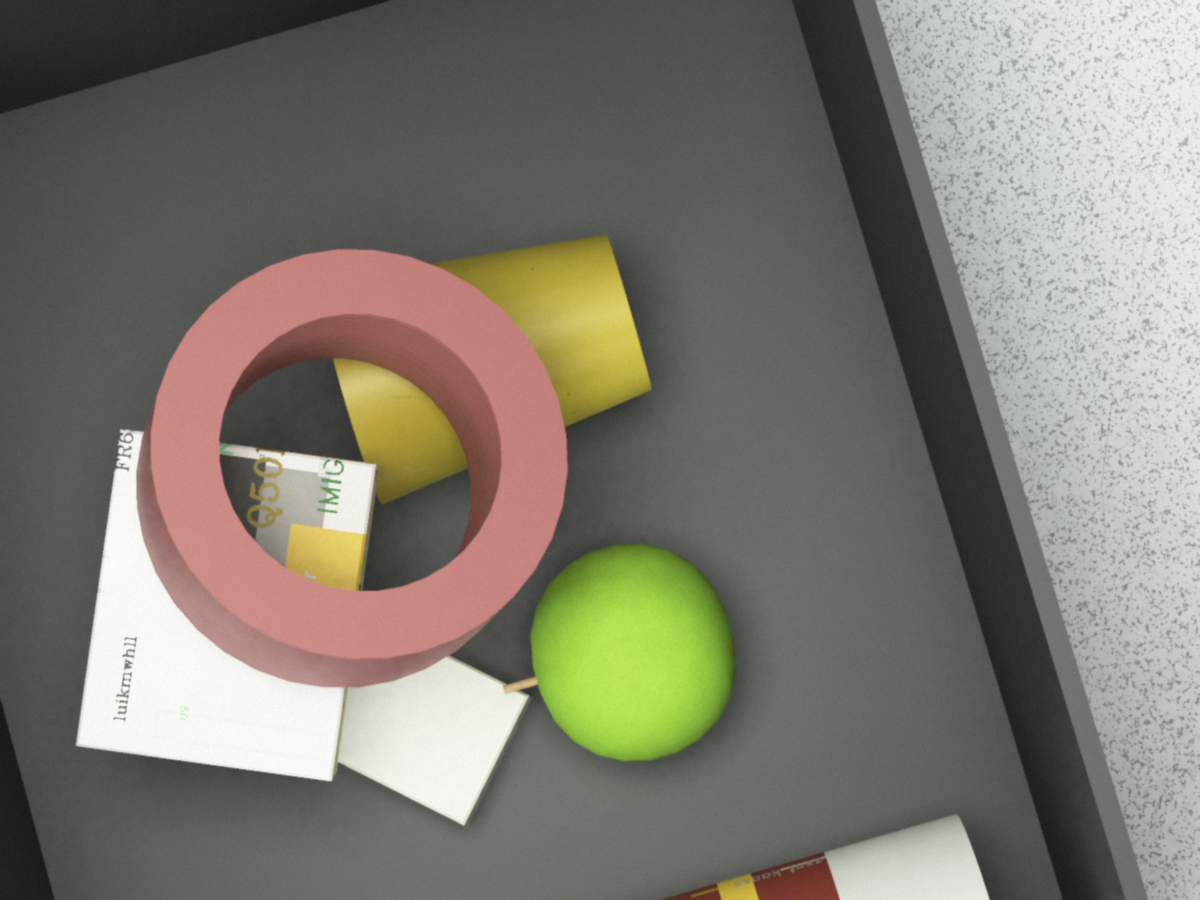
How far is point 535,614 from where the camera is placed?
3.368 ft

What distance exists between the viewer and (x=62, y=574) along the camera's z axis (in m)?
1.070

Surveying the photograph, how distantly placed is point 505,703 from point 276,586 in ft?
0.432

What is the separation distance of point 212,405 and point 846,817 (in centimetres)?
24.4

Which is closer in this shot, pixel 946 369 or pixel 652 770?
pixel 946 369

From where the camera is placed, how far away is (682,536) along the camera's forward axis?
3.498ft

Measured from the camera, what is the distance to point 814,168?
3.533 feet

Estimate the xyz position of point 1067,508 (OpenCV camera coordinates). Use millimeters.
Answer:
(141, 18, 1067)

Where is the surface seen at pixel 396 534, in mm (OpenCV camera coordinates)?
(-61, 25, 1069)

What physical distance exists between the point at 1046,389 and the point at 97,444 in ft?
0.945

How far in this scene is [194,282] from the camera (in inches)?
42.46

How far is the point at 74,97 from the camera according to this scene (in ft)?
3.562

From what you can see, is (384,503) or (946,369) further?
(384,503)

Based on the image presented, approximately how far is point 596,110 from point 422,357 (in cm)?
14.0

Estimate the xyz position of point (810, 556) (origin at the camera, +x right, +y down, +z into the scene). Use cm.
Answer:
(6.3, 3.2, 106.4)

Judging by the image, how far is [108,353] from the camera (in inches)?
42.41

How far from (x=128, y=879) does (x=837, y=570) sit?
0.760ft

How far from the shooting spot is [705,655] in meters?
1.008

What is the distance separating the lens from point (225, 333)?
0.943 m

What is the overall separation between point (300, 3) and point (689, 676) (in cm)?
23.5
